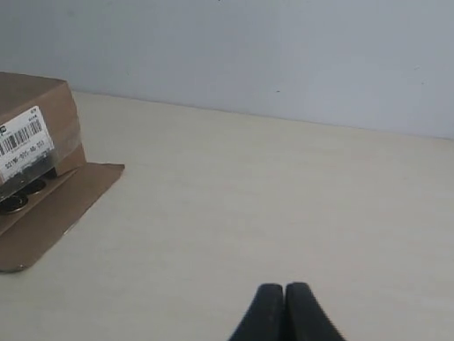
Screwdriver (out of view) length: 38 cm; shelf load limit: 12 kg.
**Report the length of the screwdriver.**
The screwdriver is 38 cm long.

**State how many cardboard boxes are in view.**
There is one cardboard box in view.

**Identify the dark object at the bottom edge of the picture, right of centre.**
It is the pair of dark fingertips of the gripper.

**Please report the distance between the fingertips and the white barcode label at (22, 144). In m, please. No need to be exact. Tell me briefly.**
Around 0.39 m to the white barcode label at (22, 144).

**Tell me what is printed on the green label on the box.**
The label is white, with a barcode.

